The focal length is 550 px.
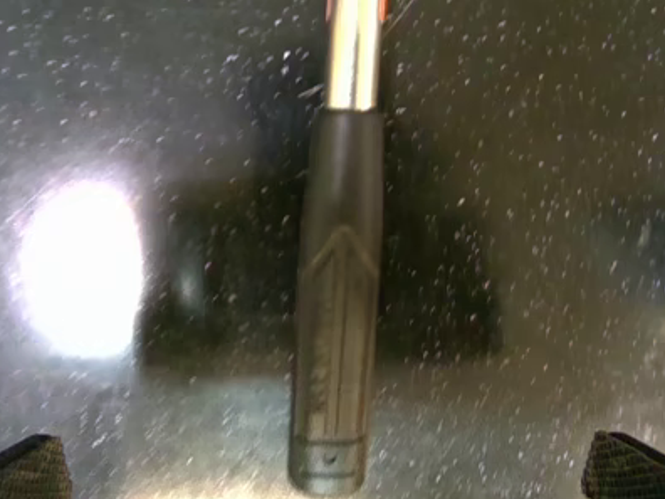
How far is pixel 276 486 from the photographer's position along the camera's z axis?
0.13m

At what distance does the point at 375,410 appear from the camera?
125 millimetres

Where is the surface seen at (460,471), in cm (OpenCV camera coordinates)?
(3.1, 5.3, 13.0)

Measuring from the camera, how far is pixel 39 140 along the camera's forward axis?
10.8cm

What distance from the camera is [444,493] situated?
13.1cm

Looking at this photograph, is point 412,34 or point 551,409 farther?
point 551,409

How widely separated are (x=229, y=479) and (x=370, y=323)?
5.4 centimetres

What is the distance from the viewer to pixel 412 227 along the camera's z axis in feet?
0.38

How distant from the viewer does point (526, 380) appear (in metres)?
0.12

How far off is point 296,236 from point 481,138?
0.04 meters

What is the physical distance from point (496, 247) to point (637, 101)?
0.131 feet

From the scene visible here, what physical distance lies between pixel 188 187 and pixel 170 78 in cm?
2.1

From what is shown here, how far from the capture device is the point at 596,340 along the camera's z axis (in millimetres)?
124

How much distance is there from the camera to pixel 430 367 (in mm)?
123

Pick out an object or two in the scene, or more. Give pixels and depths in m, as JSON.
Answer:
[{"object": "handle", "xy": [338, 336], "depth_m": 0.108}]

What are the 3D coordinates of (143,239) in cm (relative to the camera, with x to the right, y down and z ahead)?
(-3.9, -0.2, 11.4)
